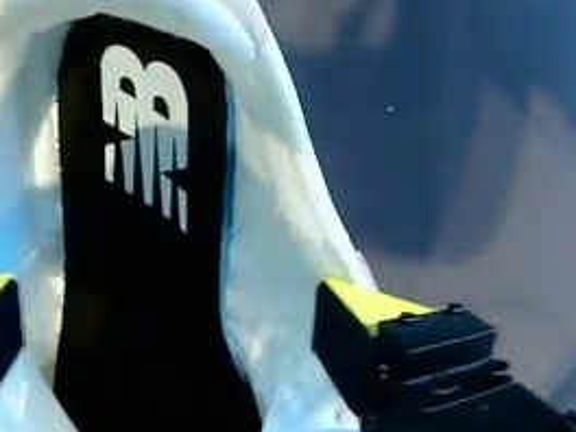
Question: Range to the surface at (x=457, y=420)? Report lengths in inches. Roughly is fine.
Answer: about 3 in

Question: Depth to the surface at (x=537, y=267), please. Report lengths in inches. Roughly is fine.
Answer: about 11 in

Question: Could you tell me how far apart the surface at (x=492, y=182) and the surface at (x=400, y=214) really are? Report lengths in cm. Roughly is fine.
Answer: about 6 cm

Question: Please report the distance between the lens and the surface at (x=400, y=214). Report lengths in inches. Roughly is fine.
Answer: about 9 in

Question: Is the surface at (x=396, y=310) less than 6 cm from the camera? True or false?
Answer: false

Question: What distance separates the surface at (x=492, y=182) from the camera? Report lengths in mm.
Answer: about 237 mm

